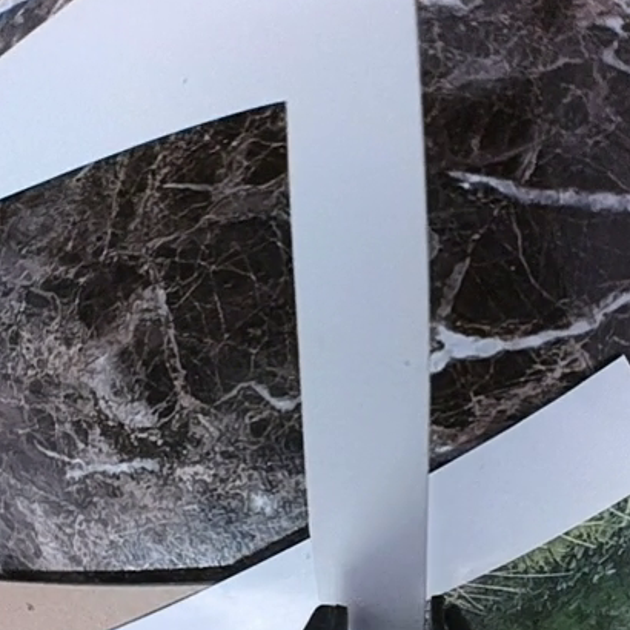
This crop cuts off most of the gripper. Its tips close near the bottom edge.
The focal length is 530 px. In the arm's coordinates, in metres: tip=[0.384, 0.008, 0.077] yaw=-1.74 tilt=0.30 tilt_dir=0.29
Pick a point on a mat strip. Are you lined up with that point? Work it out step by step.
Mat strip: at (361, 297)
Going straight down, the gripper lands at: (414, 499)
Gap right in the image ≈ -0.014 m
Gap up in the image ≈ 0.058 m
Image right, in the arm's axes = (cos(yaw), sin(yaw)) = (cos(-1.74), sin(-1.74)) = (-0.168, -0.986)
Image up, in the arm's axes = (-sin(yaw), cos(yaw)) = (0.986, -0.168)
Move = gap right × image right + gap up × image up = -0.014 × (-0.168, -0.986) + 0.058 × (0.986, -0.168) = (0.060, 0.004) m
New position = tip + move = (0.384, 0.008) + (0.060, 0.004) = (0.444, 0.012) m
Distance to move = √(0.060² + 0.004²) = 0.060 m
Lined up (within 0.02 m)? 0.060 ≥ 0.02, so no
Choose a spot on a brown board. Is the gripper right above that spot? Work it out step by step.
Brown board: at (46, 620)
Going straight down, the gripper lands at: (414, 499)
Gap right in the image ≈ -0.173 m
Gap up in the image ≈ -0.087 m
Image right, in the arm's axes = (cos(yaw), sin(yaw)) = (cos(-1.74), sin(-1.74)) = (-0.168, -0.986)
Image up, in the arm's axes = (-sin(yaw), cos(yaw)) = (0.986, -0.168)
Move = gap right × image right + gap up × image up = -0.173 × (-0.168, -0.986) + (-0.087) × (0.986, -0.168) = (-0.057, 0.185) m
New position = tip + move = (0.384, 0.008) + (-0.057, 0.185) = (0.327, 0.193) m
Distance to move = √((-0.057)² + 0.185²) = 0.194 m
Lined up (within 0.02 m)? 0.194 ≥ 0.02, so no
